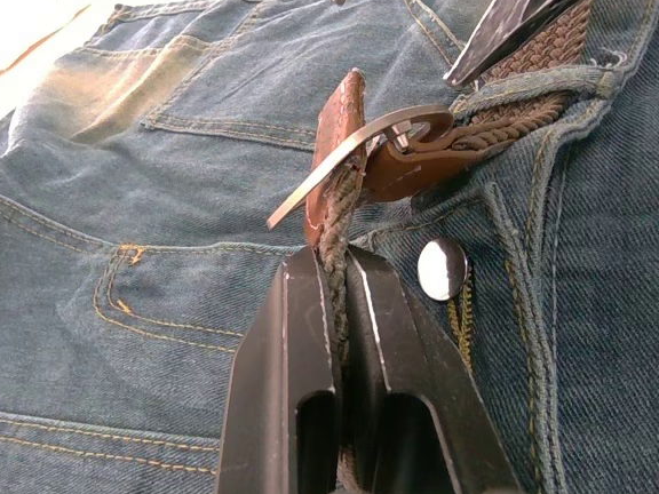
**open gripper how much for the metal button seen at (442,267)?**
0.014 m

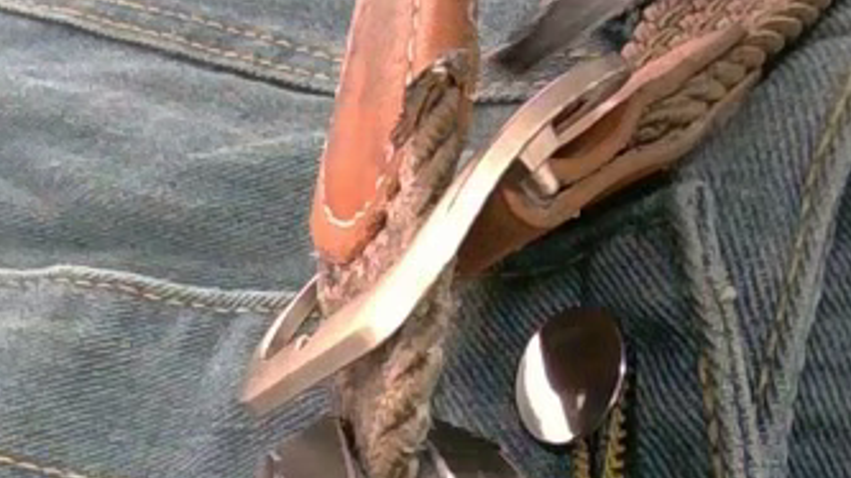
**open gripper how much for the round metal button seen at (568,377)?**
0.012 m

